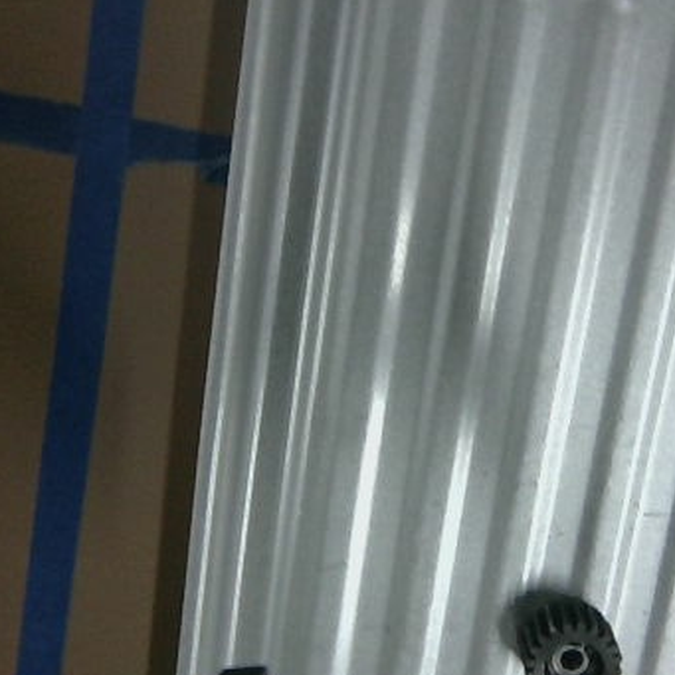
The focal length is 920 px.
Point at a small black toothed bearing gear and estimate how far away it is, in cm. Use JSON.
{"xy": [569, 652], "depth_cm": 20.9}
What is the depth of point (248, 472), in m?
0.200
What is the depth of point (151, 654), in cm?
20.9
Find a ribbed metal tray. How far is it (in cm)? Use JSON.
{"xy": [654, 262], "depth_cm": 19.7}
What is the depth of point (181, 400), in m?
0.198
